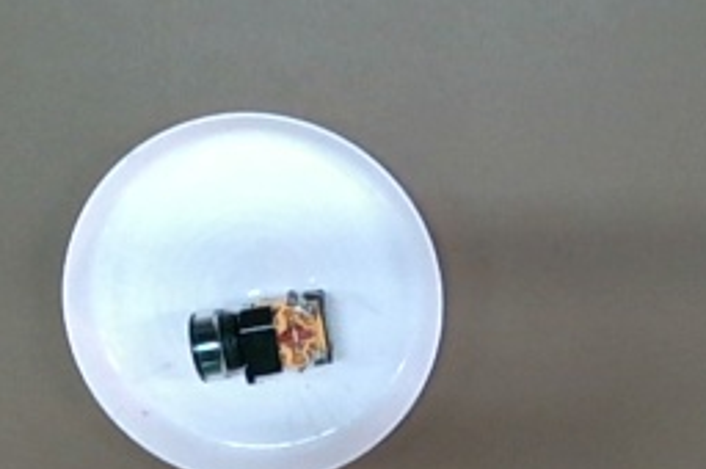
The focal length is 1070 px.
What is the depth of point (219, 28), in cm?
50.3
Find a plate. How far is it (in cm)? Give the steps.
Position in the image: (230, 211)
Edge pixels: (64, 299), (442, 299)
Span in the image = 442 − 64 = 378 px
Actual span ≈ 18.5 cm
Distance from the camera = focal length × actual span ÷ span in the image = 1070 × 18.5 ÷ 378 = 52.4 cm
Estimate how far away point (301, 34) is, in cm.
50.3
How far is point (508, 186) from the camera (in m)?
0.52
